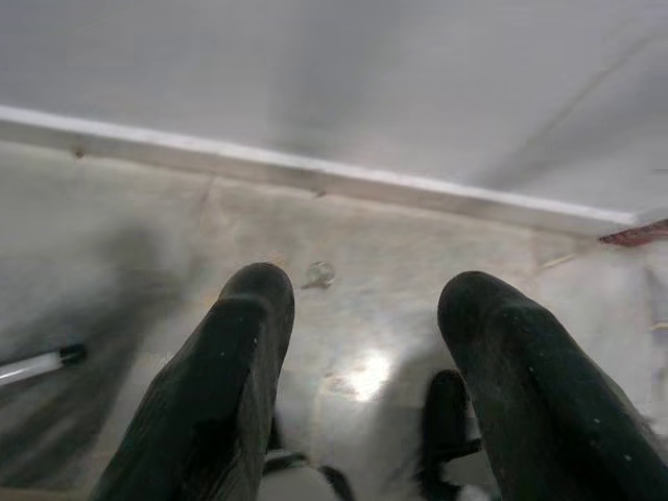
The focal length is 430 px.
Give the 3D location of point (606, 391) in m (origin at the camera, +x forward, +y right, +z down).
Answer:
(0.060, 0.039, 0.020)

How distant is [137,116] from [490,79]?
1.411 feet

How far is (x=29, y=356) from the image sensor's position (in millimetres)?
600

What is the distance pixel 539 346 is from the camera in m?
0.067

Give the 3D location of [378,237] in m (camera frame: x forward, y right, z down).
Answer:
(0.692, 0.067, -0.025)

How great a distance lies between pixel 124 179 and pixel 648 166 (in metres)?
0.726

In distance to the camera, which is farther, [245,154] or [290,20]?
[245,154]

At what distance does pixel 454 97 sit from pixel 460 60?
5.6 centimetres

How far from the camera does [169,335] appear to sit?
2.065 ft

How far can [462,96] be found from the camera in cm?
42.3

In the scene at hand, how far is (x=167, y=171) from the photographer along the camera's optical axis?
66.2 centimetres

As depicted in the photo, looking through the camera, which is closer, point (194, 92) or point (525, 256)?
point (194, 92)

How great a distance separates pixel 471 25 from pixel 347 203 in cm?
38.4

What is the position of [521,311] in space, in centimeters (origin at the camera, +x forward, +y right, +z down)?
(7.5, 3.3, 1.0)

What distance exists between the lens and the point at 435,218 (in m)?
0.711

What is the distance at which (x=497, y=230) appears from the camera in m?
0.724

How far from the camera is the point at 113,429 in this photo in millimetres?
602

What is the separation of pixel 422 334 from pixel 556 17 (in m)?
0.478

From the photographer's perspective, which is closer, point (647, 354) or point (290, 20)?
point (290, 20)

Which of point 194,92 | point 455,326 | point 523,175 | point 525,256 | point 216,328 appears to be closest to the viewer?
point 216,328

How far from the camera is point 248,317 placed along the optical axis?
0.230 feet

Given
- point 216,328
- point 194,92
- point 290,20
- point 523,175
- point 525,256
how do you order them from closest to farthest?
point 216,328 < point 290,20 < point 194,92 < point 523,175 < point 525,256

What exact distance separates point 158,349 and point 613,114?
645 millimetres
